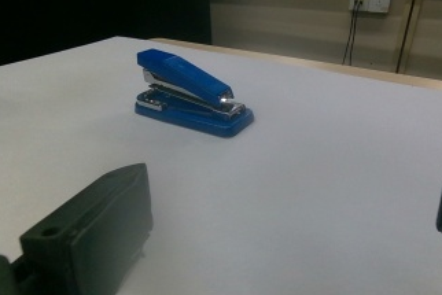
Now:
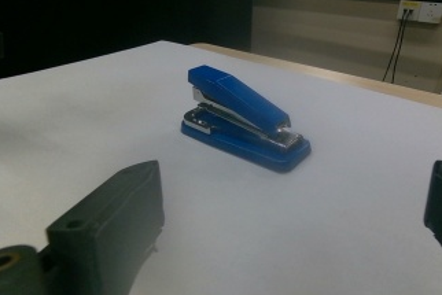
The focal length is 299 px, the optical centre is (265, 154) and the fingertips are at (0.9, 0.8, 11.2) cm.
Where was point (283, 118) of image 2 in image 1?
[225, 90]
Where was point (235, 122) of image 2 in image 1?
[184, 98]
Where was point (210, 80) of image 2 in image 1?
[158, 61]
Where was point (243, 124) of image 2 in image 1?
[191, 98]
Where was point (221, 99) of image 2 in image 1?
[169, 77]
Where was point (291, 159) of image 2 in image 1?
[235, 125]
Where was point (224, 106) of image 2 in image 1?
[173, 84]
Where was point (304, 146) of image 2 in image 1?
[247, 113]
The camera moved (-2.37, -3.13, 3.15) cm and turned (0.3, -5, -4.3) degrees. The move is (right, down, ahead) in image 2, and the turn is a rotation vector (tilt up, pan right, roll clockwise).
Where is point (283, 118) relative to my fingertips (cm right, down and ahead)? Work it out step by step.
Same point in image 1: (225, 90)
Lens distortion: small
Corrected for the turn = (225, 90) rotated by (-0.3, 5, 4.3) degrees = (256, 90)
Parallax in y = 90 - 118 = -28 px
Pixels from centre = 90 - 154 = -64 px
Depth = (focal length * move down - pixels from centre * move ahead) / parallax = (299 * (-3.13) - (-64) * 3.15) / (-28) = (-935.87 - (-201.6)) / (-28) = -734.27 / (-28) = 26.2 cm
Right of the camera = (x - centre x) * depth / focal length = (283 - 265) * 26.2 / 299 = 1.6 cm
Down from the camera = (y - centre y) * depth / focal length = (118 - 154) * 26.2 / 299 = -3.2 cm
From the fingertips = (right, down, depth) - fingertips = (1.6, -3.2, 26.2) - (0.9, 0.8, 11.2) = (0.7, -4.0, 15.0) cm
Between the fingers? no
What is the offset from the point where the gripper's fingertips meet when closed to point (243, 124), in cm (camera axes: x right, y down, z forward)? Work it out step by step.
Same point in image 1: (191, 98)
Lens distortion: small
Corrected for the turn = (191, 98) rotated by (-0.3, 5, 4.3) degrees = (222, 96)
Parallax in y = 96 - 124 = -28 px
Pixels from centre = 96 - 154 = -58 px
Depth = (focal length * move down - pixels from centre * move ahead) / parallax = (299 * (-3.13) - (-58) * 3.15) / (-28) = (-935.87 - (-182.7)) / (-28) = -753.17 / (-28) = 26.9 cm
Right of the camera = (x - centre x) * depth / focal length = (243 - 265) * 26.9 / 299 = -2.0 cm
Down from the camera = (y - centre y) * depth / focal length = (124 - 154) * 26.9 / 299 = -2.7 cm
From the fingertips = (right, down, depth) - fingertips = (-2.0, -2.7, 26.9) - (0.9, 0.8, 11.2) = (-2.9, -3.5, 15.7) cm
Between the fingers? no
